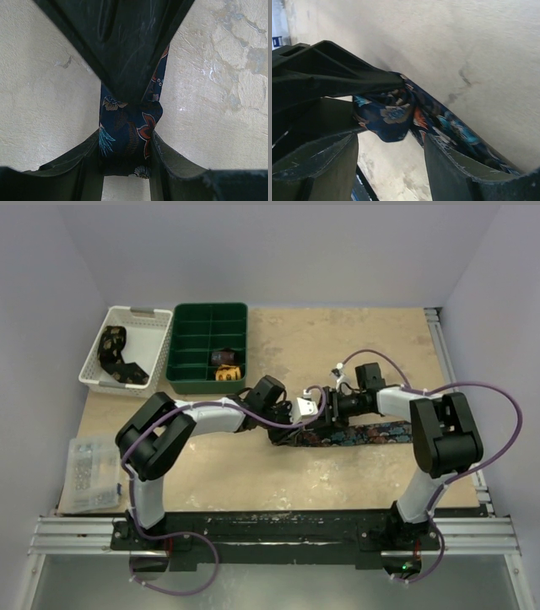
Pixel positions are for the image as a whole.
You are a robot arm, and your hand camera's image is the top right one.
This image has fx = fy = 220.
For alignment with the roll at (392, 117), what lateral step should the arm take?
0.2cm to the right
